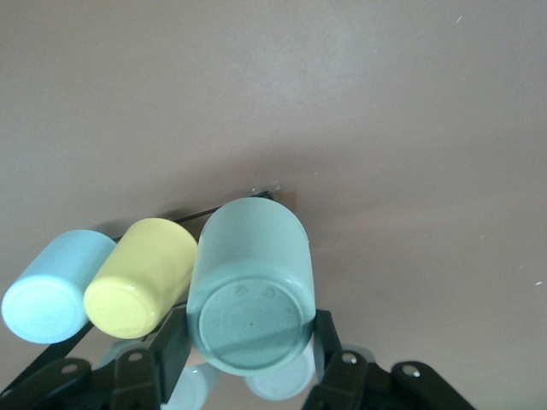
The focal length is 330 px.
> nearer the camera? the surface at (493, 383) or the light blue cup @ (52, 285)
the light blue cup @ (52, 285)
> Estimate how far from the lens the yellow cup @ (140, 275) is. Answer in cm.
23.8 centimetres
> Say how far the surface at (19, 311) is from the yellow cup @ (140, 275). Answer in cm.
9.4 centimetres
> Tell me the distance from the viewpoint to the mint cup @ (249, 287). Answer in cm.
14.1 centimetres
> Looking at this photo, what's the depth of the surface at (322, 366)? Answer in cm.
12.3 centimetres
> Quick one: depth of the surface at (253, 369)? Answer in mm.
149 millimetres
